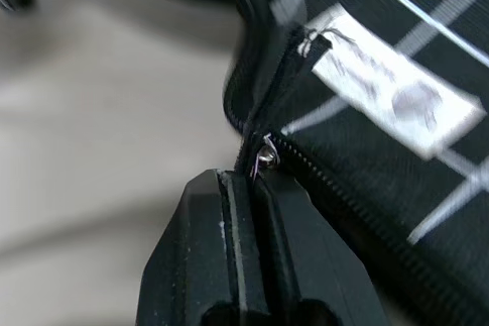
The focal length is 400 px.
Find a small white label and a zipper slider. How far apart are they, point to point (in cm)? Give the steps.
Small white label: pixel (421, 110), depth ≈ 9.0 cm
Zipper slider: pixel (267, 159), depth ≈ 8.4 cm
Difference across the image ≈ 3.8 cm
Depth difference = 9.0 - 8.4 = 0.6 cm
Distance = √(difference across the image² + depth difference²) = √(3.8² + 0.6²) = 3.8 cm
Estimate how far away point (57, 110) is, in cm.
13.1
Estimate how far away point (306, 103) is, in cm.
9.2
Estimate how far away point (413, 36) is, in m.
0.099
